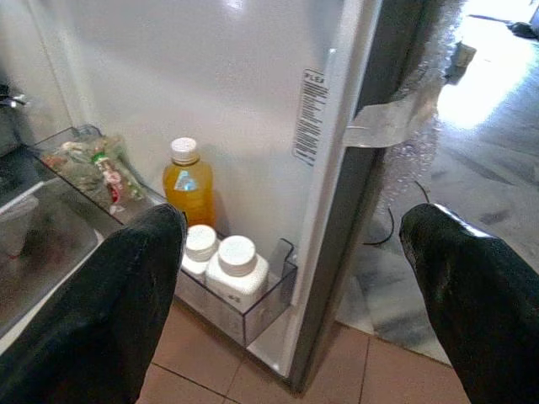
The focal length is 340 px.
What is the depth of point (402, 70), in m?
0.255
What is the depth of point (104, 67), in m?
0.510
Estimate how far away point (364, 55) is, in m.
0.258
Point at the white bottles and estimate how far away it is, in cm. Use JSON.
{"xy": [226, 265], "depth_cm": 37.2}
